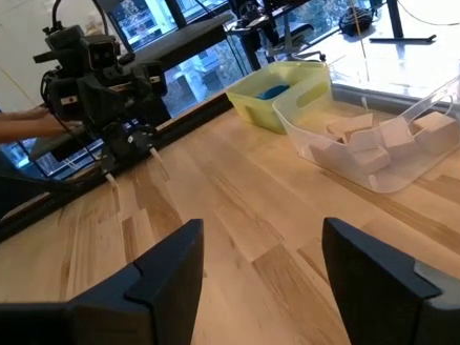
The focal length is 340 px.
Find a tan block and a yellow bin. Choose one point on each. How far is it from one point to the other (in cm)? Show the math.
Tan block: pixel (341, 128), depth ≈ 47.8 cm
Yellow bin: pixel (284, 73), depth ≈ 67.8 cm
Difference in the image plane ≈ 14.7 cm
Depth difference = 67.8 − 47.8 = 20.0 cm
Total distance = √(difference in the image plane² + depth difference²) = √(14.7² + 20.0²) = 24.8 cm
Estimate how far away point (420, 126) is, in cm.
35.1
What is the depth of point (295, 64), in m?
0.646
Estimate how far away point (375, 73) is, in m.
0.538
